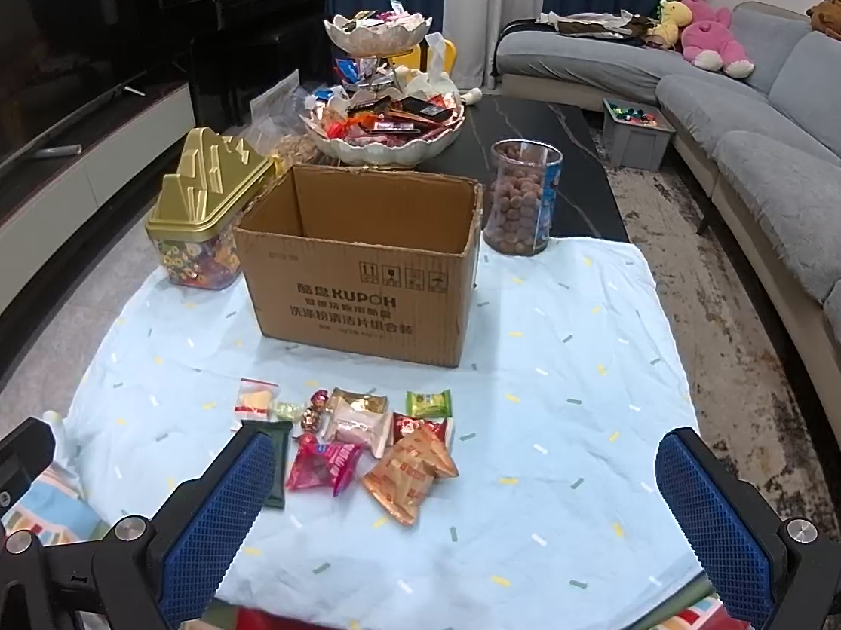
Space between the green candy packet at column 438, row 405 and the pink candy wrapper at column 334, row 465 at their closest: 0.067 metres
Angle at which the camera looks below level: 44°
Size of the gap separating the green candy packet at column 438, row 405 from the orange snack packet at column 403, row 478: 0.037 metres
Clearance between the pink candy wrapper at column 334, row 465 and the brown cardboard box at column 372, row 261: 0.113 metres
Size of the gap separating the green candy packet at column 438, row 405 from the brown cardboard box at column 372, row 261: 0.034 metres
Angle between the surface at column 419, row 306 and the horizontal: 90°
